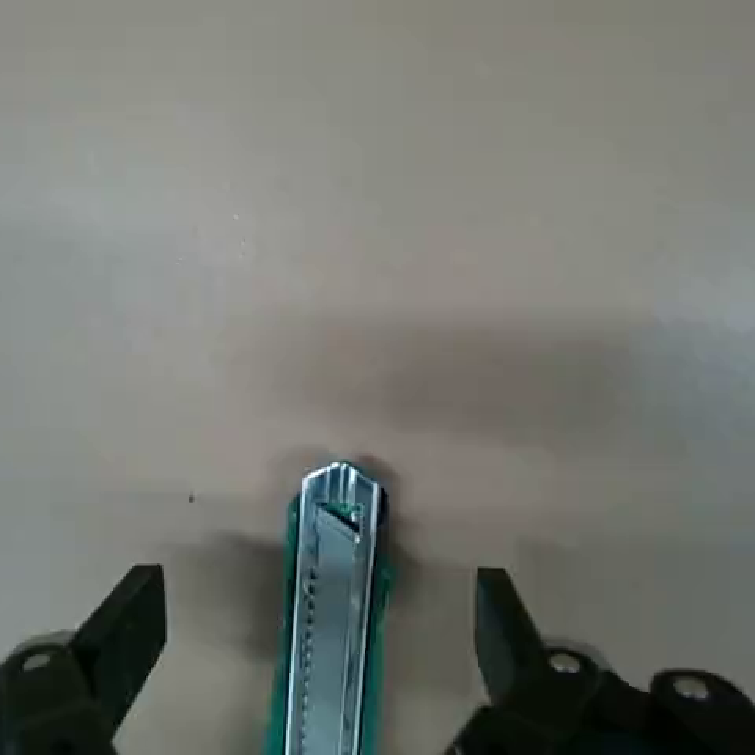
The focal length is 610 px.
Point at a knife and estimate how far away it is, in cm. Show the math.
Location: (340, 606)
Edges: (284, 606), (383, 614)
Span in pixels = √((383 − 284)² + (614 − 606)²) = 99 px
Real span ≈ 2.7 cm
Depth = focal length × real span / span in pixels = 610 × 2.7 / 99 = 16.6 cm
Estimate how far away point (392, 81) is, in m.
0.164
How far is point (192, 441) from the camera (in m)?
0.177
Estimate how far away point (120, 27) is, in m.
0.166
